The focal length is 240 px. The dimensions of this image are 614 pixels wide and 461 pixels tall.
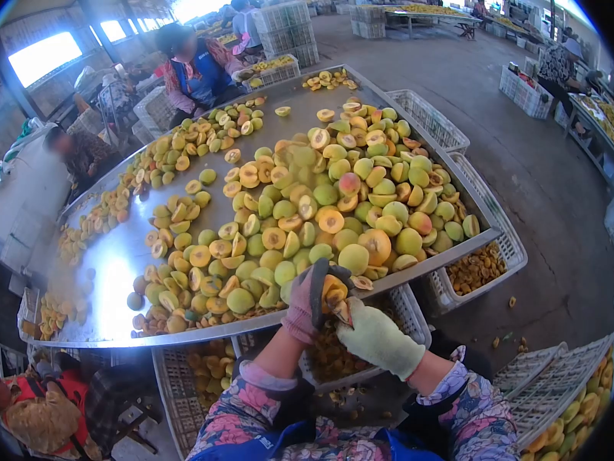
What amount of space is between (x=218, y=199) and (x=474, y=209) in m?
0.774

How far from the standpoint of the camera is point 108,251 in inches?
29.98

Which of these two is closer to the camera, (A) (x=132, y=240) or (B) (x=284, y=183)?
(B) (x=284, y=183)

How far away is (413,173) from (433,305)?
0.507 m

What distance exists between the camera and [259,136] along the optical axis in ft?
2.869

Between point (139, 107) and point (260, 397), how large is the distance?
225.7 cm

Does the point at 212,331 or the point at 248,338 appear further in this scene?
the point at 248,338

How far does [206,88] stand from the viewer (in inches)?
43.42

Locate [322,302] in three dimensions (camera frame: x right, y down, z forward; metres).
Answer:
(0.025, 0.112, 0.353)

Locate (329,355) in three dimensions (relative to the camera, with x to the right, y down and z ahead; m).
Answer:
(0.075, 0.395, 0.668)

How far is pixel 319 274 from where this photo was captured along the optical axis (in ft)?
1.170

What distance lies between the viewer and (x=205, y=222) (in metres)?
0.710

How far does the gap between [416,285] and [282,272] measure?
57.3 centimetres

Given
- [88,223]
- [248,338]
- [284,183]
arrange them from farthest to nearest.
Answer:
[88,223] > [248,338] > [284,183]

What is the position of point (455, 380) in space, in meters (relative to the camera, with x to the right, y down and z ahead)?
(0.214, 0.211, 0.231)

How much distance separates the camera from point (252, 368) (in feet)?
1.045

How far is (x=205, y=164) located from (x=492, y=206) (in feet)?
3.682

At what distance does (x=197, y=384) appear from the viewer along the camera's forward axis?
28.23 inches

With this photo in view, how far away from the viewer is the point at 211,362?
0.730 meters

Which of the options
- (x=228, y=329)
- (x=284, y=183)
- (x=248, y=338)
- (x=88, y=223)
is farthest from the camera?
(x=88, y=223)

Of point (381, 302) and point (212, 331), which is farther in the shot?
point (381, 302)

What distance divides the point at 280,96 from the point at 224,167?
477mm

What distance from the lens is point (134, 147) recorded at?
86.08 inches
